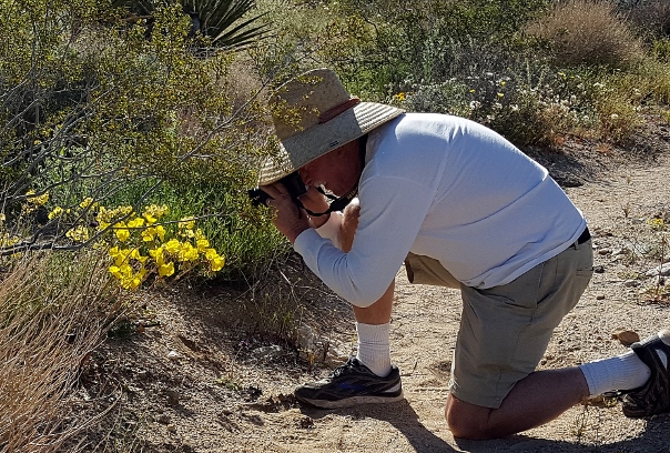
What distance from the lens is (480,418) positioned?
3222mm

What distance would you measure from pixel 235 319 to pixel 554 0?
33.6 ft

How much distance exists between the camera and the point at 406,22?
376 inches

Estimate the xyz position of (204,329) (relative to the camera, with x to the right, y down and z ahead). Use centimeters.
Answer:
(-56, 44, 402)

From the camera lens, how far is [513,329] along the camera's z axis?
315cm

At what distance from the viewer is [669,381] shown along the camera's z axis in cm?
320

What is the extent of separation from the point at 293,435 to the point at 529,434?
33.6 inches

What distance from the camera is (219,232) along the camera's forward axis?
176 inches

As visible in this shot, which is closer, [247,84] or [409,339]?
[409,339]

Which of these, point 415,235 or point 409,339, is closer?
point 415,235

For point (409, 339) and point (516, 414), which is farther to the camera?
point (409, 339)

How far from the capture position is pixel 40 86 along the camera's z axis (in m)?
3.60

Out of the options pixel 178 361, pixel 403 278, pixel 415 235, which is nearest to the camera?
pixel 415 235

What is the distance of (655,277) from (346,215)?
7.51ft

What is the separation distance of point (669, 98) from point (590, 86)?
1253 millimetres

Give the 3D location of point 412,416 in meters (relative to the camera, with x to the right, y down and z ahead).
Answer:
(0.29, 0.72, 3.54)

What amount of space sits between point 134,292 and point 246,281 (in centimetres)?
84

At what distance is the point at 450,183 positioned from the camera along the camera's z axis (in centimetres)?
298

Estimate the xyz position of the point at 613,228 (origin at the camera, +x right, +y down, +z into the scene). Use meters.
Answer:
(1.80, 0.01, 6.09)

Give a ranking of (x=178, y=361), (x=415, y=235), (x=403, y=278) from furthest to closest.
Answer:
(x=403, y=278) → (x=178, y=361) → (x=415, y=235)

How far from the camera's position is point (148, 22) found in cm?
925

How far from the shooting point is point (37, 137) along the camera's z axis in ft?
12.0

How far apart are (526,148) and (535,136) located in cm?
13
